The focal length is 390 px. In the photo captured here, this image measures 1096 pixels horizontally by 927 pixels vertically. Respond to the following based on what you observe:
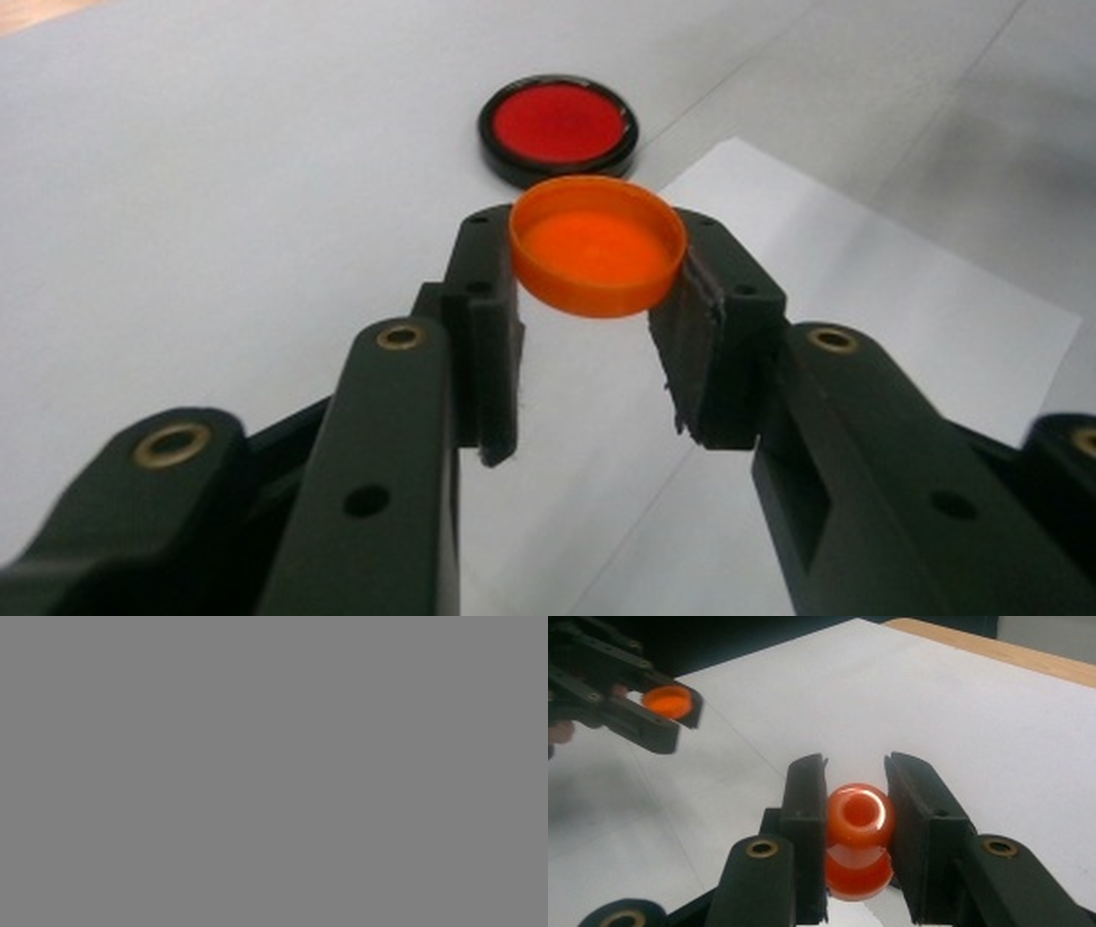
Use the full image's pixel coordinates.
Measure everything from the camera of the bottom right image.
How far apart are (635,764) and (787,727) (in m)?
0.143

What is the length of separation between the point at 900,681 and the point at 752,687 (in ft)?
0.560

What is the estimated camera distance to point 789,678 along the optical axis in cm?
46.4

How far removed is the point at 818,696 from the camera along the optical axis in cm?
42.2

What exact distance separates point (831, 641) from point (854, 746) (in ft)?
0.837

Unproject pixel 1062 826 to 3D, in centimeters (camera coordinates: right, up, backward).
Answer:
(15.0, -3.5, -24.3)

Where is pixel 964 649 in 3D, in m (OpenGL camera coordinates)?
(0.188, 0.162, -0.514)

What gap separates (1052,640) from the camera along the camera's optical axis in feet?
5.001

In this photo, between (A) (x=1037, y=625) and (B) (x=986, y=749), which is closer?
(B) (x=986, y=749)

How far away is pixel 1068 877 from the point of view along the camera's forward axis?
21.4 cm

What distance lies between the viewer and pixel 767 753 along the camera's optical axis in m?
0.346

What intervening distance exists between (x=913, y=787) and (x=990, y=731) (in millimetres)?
278

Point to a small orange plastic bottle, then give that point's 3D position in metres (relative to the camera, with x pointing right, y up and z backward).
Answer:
[860,839], at (0.009, -0.016, -0.091)

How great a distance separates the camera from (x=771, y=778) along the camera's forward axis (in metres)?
0.316

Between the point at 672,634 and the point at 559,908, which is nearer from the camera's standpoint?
the point at 559,908

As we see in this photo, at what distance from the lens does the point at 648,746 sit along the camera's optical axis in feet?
0.715

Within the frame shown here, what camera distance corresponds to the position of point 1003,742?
1.048 feet

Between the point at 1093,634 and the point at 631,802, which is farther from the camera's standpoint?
the point at 1093,634
